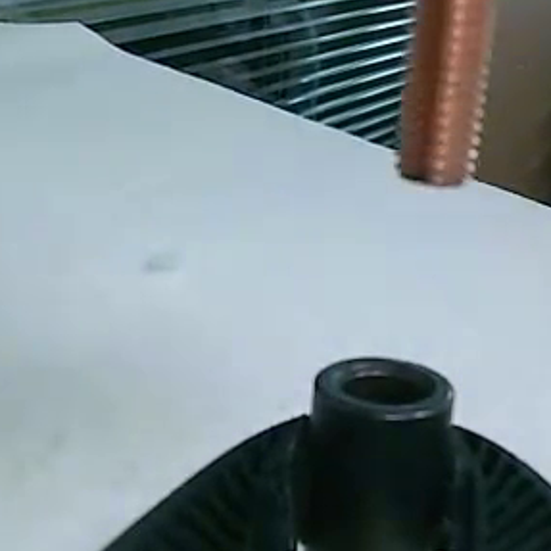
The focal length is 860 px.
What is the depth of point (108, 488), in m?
0.286
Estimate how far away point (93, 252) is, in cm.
40.5
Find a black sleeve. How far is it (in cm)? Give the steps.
Pixel: (373, 500)
Edges: (294, 494), (448, 512)
Size in the image = √((448 − 294)² + (512 − 494)²) = 155 px
Real size ≈ 2.2 cm
Depth = focal length × real size ÷ size in the image = 860 × 2.2 ÷ 155 = 12.2 cm
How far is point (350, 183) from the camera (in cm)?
49.3
